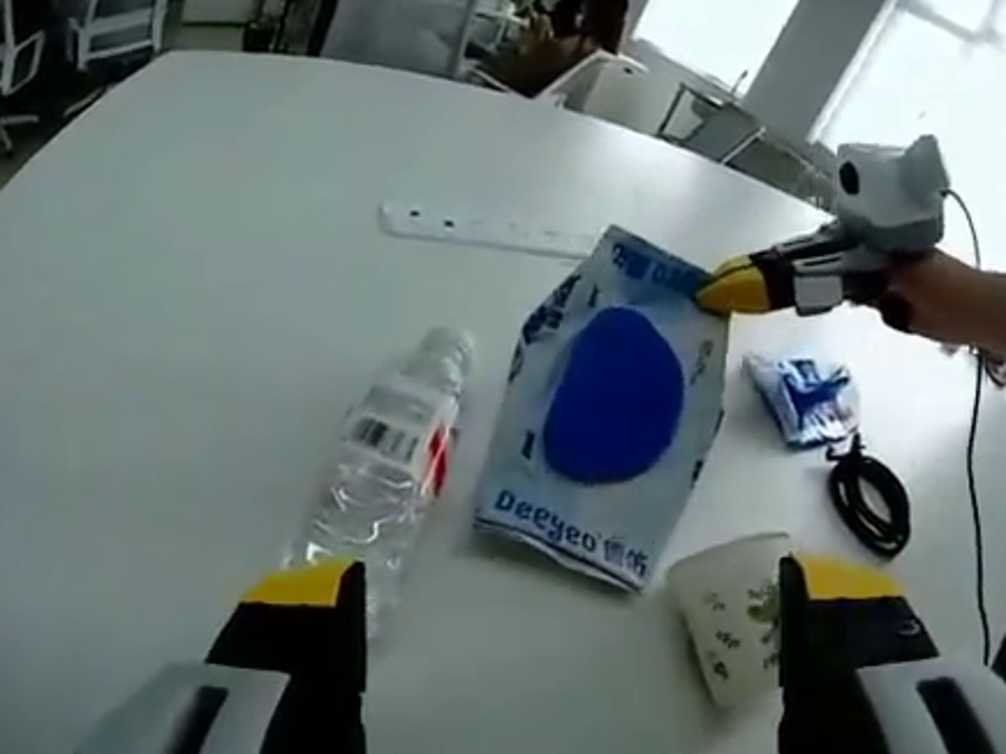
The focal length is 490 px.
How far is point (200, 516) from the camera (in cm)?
17.0
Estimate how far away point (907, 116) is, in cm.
196.5
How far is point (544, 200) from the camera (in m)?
0.560
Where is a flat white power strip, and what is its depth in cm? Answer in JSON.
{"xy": [498, 230], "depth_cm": 46.5}
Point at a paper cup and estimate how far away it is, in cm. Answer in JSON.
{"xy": [734, 609], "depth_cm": 20.1}
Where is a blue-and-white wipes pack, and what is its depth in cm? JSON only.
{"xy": [609, 405], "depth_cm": 27.9}
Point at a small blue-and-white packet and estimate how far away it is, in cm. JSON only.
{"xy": [803, 396], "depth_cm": 43.0}
